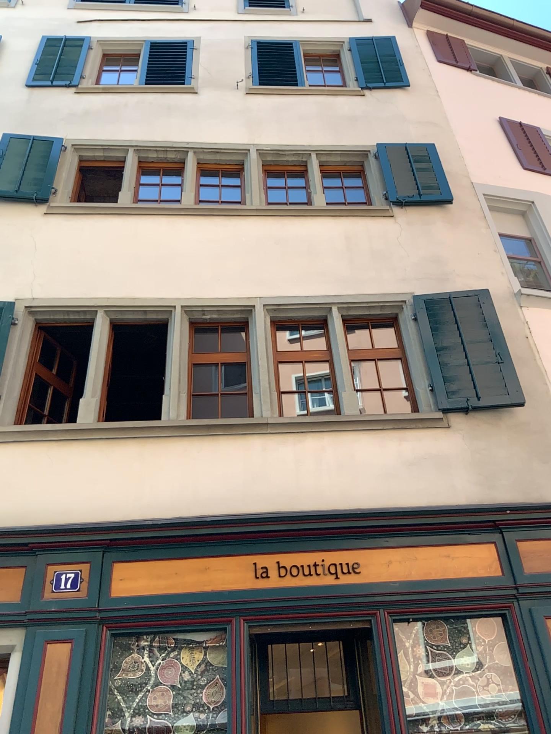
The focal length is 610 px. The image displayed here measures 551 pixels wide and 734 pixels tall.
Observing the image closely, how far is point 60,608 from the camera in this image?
439 centimetres

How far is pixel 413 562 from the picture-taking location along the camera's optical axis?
15.2 ft

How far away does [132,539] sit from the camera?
463 cm

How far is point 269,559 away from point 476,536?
1.59 m

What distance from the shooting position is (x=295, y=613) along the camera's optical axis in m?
4.45

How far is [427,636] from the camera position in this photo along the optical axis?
4422 millimetres

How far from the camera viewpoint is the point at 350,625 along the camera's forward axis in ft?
14.5

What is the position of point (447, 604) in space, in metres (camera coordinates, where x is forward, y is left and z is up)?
(4.49, -1.25, -1.75)

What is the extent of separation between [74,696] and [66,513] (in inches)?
50.6

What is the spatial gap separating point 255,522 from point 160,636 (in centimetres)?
105

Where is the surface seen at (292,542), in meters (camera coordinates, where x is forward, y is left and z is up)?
(4.70, -0.12, -1.35)

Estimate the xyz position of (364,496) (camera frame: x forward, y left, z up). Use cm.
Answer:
(491, -70, -105)

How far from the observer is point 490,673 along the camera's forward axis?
14.1 feet

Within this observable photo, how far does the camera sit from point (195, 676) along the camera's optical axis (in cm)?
432

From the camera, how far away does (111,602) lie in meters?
4.44
